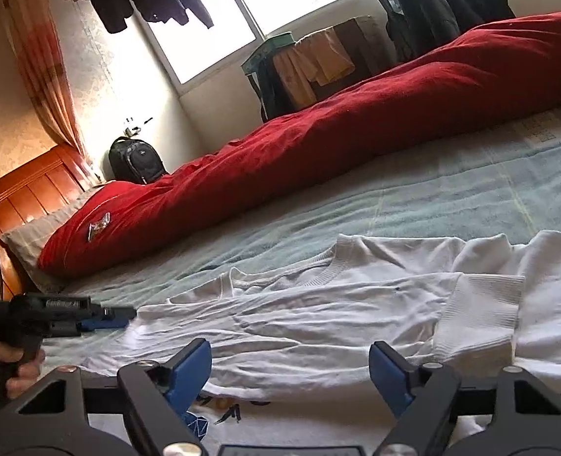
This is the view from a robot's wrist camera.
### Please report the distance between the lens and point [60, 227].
Approximately 1295 millimeters

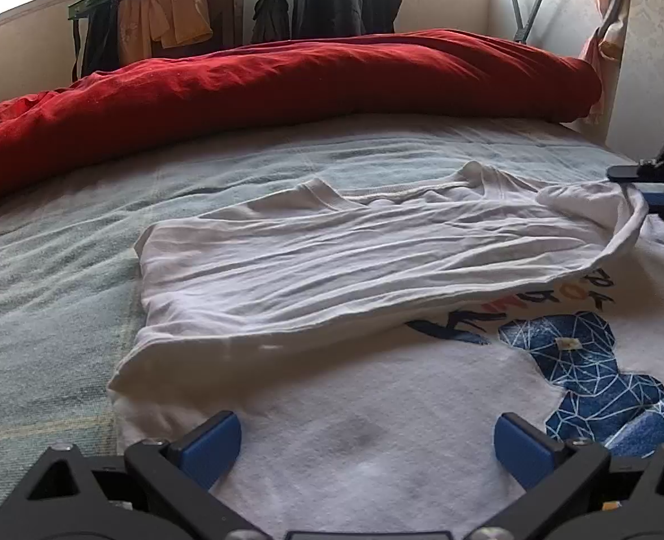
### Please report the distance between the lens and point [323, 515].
Approximately 119 millimeters

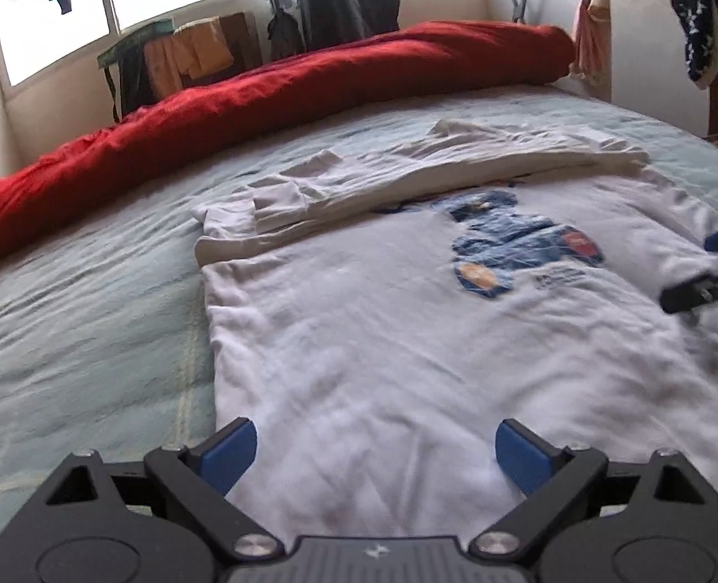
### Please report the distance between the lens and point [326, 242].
Approximately 290 millimeters

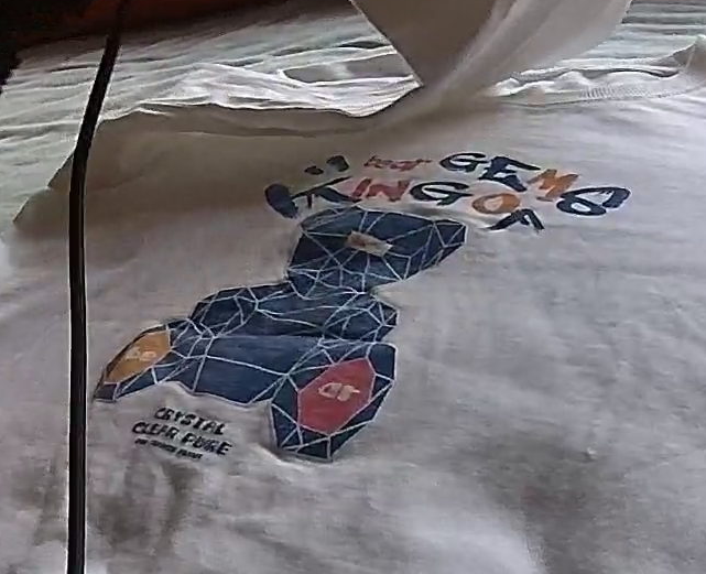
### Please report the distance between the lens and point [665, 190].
Approximately 284 millimeters

